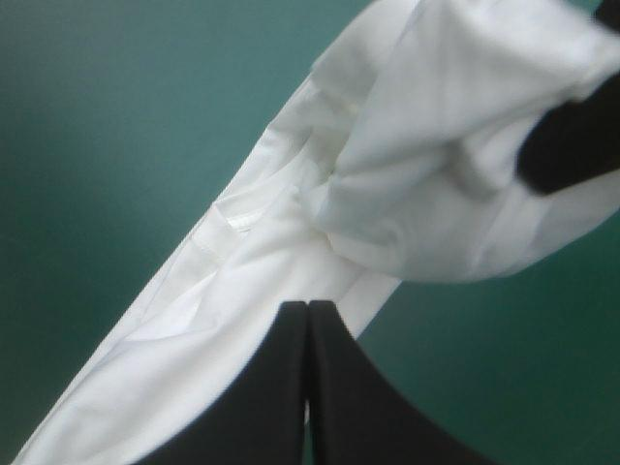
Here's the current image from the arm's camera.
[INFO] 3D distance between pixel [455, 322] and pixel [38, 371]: 0.269 m
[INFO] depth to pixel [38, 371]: 0.291 m
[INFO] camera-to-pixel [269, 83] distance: 0.337 m
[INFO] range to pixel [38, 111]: 0.311 m
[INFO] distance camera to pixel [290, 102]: 0.333 m
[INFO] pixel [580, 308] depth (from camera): 0.350 m
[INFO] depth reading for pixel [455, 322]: 0.335 m
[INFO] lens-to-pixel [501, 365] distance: 0.335 m
